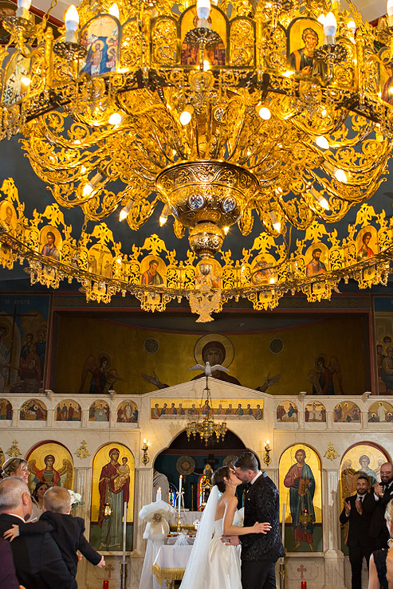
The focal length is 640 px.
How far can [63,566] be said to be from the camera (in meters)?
3.91

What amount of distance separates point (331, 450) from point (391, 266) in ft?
27.4

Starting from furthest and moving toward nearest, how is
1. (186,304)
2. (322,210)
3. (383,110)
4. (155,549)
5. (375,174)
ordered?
(186,304) > (155,549) > (322,210) > (375,174) > (383,110)

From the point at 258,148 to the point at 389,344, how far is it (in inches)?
458

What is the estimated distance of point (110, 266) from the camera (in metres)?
5.87

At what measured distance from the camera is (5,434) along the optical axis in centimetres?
1343

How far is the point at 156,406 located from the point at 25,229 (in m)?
8.92

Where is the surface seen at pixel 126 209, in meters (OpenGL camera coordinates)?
(-0.64, 0.77, -5.93)

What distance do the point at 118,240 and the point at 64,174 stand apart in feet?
26.8

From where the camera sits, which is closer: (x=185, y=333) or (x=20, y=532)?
(x=20, y=532)

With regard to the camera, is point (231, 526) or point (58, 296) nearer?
point (231, 526)

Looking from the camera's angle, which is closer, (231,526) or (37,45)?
(37,45)

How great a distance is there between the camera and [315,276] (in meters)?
5.65

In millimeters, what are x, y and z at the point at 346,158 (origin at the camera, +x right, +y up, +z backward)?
(1176, 1063, -5052)

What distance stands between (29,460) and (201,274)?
9568 mm

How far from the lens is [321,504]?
1273cm

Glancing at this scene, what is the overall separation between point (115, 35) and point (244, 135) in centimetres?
146

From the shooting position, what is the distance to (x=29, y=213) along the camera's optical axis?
11809 millimetres

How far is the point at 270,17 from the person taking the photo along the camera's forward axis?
3.66m

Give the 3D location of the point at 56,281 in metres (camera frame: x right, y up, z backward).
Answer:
(-1.23, 0.11, -5.72)

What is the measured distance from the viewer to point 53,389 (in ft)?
52.0

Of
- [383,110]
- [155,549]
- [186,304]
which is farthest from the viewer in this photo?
[186,304]

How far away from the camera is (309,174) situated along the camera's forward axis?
535 centimetres
